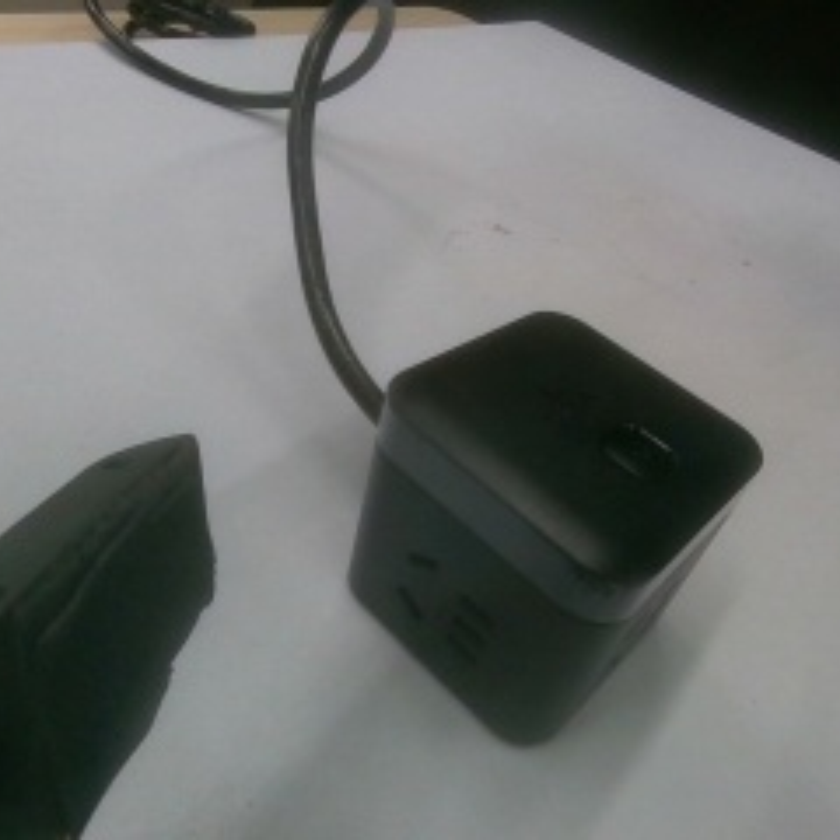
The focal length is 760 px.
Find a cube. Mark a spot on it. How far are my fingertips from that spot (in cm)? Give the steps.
Where the fingertips would meet: at (527, 471), depth ≈ 11.4 cm
Cube: at (544, 516), depth ≈ 12.3 cm
Ahead = object depth - fingertip depth = 12.3 - 11.4 = 0.9 cm
Right of the fingertips ≈ 0.4 cm
Down from the fingertips ≈ 0.8 cm
Straight-line distance = √(ahead² + right² + down²) = √(0.9² + 0.4² + 0.8²) = 1.3 cm
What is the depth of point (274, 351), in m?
0.230
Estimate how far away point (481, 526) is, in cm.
13.1
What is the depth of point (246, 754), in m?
0.142
